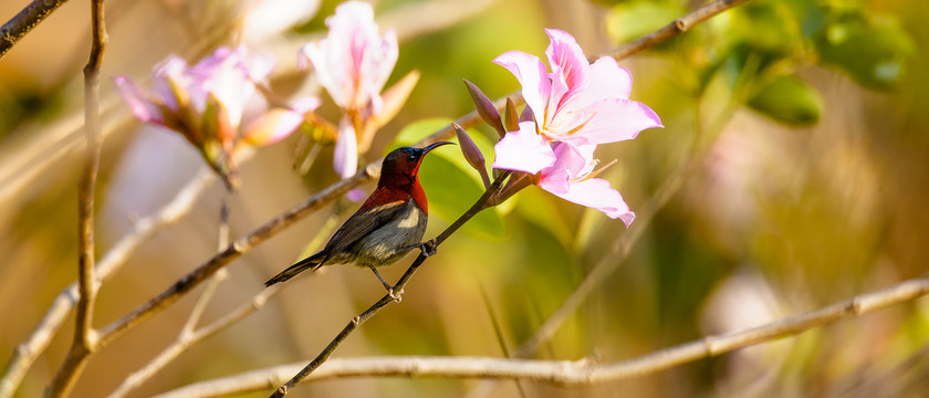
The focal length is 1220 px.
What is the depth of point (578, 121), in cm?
54.0
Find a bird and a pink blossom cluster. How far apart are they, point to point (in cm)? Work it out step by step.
Bird: pixel (379, 221), depth ≈ 57.8 cm
Pink blossom cluster: pixel (570, 122), depth ≈ 54.1 cm
Offset across the image ≈ 9.7 cm
Depth offset = 57.8 − 54.1 = 3.7 cm
Straight-line distance = √(offset across the image² + depth offset²) = √(9.7² + 3.7²) = 10.4 cm
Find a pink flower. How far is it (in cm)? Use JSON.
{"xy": [210, 105], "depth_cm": 70.9}
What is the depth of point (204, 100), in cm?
72.4
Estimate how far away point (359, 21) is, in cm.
70.0
